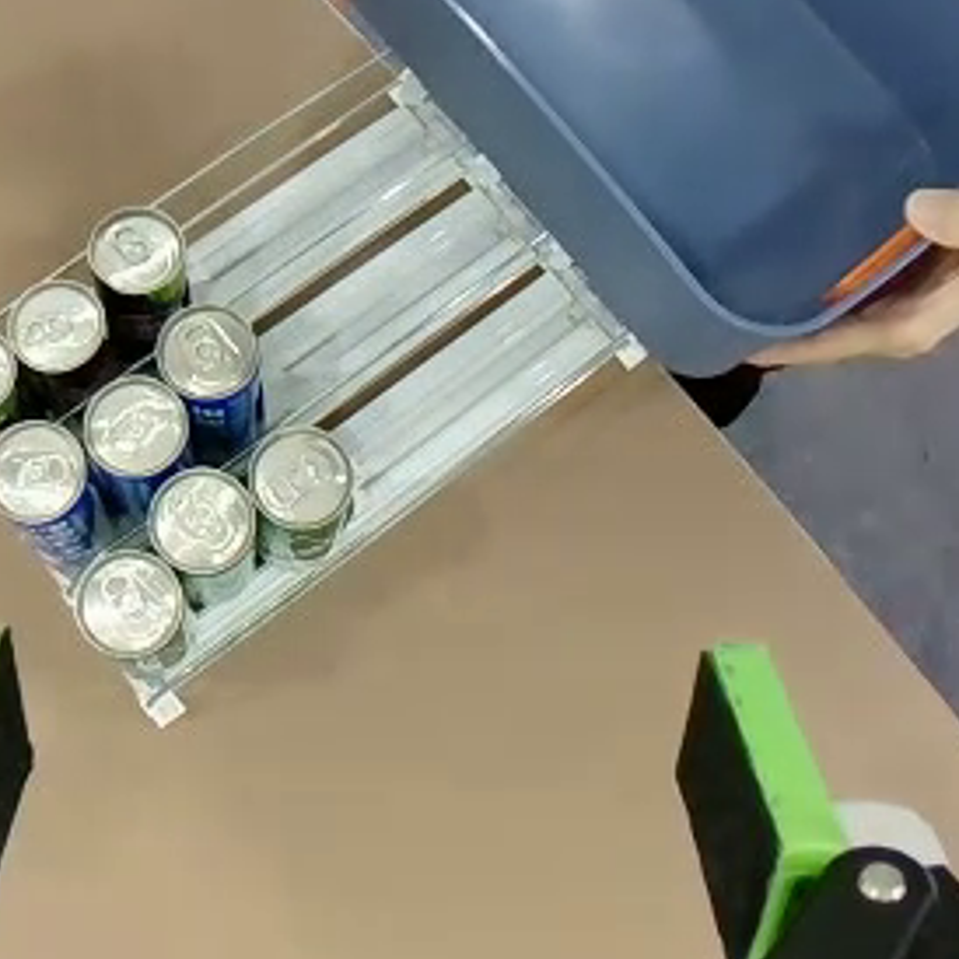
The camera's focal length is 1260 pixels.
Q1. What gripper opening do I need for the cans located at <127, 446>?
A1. Roughly 0.050 meters

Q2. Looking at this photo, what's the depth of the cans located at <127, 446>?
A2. Roughly 0.608 meters

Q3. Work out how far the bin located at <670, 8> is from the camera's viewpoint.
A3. Roughly 0.625 meters

